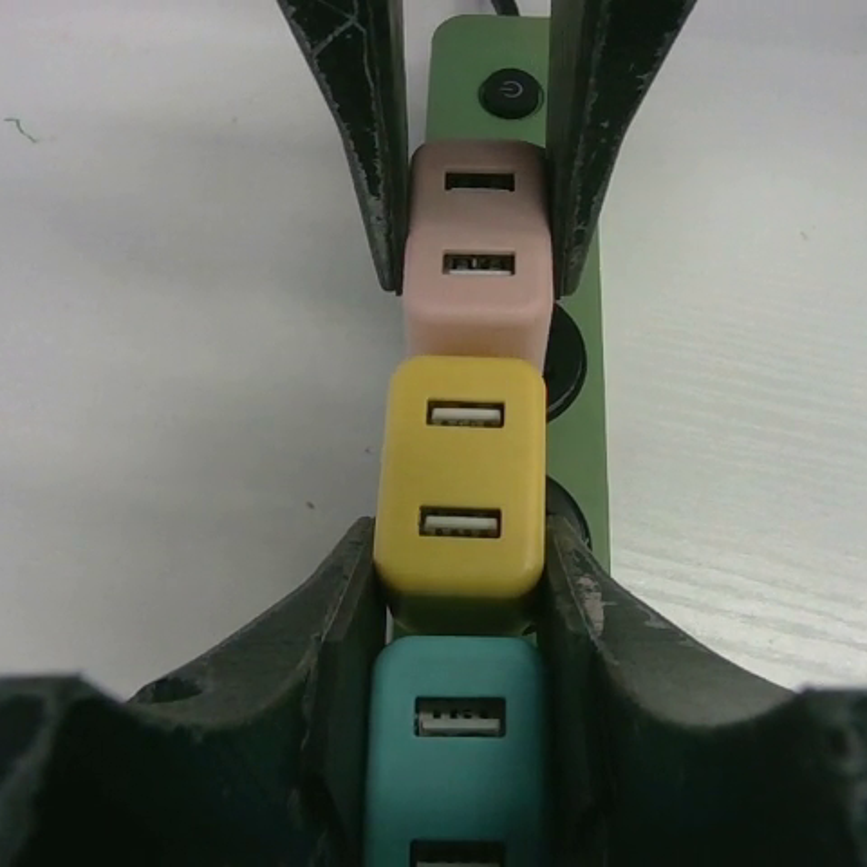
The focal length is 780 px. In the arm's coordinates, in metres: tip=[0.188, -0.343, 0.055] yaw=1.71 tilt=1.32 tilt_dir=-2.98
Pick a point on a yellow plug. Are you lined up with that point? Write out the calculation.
Yellow plug: at (459, 472)
Going straight down, the gripper lands at: (464, 533)
Error right in the picture ≈ 0.002 m
Error up in the picture ≈ 0.000 m
Picture right, in the arm's axes = (cos(yaw), sin(yaw)) = (cos(1.71), sin(1.71)) = (-0.139, 0.990)
Picture up, in the arm's axes = (-sin(yaw), cos(yaw)) = (-0.990, -0.139)
Move = error right × picture right + error up × picture up = 0.002 × (-0.139, 0.990) + 0.000 × (-0.990, -0.139) = (0.000, 0.002) m
New position = tip + move = (0.188, -0.343) + (0.000, 0.002) = (0.188, -0.341) m
Distance to move = √(0.000² + 0.002²) = 0.002 m
Lined up (within 0.02 m)? 0.002 < 0.02, so yes
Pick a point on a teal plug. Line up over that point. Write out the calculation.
Teal plug: at (456, 741)
Going straight down, the gripper lands at: (464, 533)
Error right in the picture ≈ 0.002 m
Error up in the picture ≈ -0.039 m
Picture right, in the arm's axes = (cos(yaw), sin(yaw)) = (cos(1.71), sin(1.71)) = (-0.139, 0.990)
Picture up, in the arm's axes = (-sin(yaw), cos(yaw)) = (-0.990, -0.139)
Move = error right × picture right + error up × picture up = 0.002 × (-0.139, 0.990) + (-0.039) × (-0.990, -0.139) = (0.038, 0.007) m
New position = tip + move = (0.188, -0.343) + (0.038, 0.007) = (0.226, -0.336) m
Distance to move = √(0.038² + 0.007²) = 0.039 m
Already lined up (within 0.02 m)? 0.039 ≥ 0.02, so no
